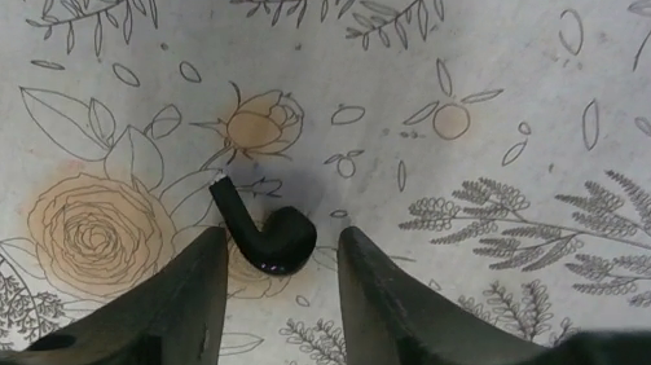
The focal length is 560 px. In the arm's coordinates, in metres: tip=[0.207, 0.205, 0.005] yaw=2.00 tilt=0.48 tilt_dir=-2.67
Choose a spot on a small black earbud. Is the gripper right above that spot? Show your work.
Small black earbud: pixel (277, 249)
Where the gripper would land: (281, 239)
Error right in the image ≈ 0.000 m
Error up in the image ≈ -0.001 m
Image right, in the arm's axes = (cos(yaw), sin(yaw)) = (cos(2.00), sin(2.00)) = (-0.416, 0.909)
Image up, in the arm's axes = (-sin(yaw), cos(yaw)) = (-0.909, -0.416)
Move = error right × image right + error up × image up = 0.000 × (-0.416, 0.909) + (-0.001) × (-0.909, -0.416) = (0.001, 0.000) m
New position = tip + move = (0.207, 0.205) + (0.001, 0.000) = (0.208, 0.205) m
Length of the move = √(0.001² + 0.000²) = 0.001 m
Lined up (within 0.02 m)? 0.001 < 0.02, so yes
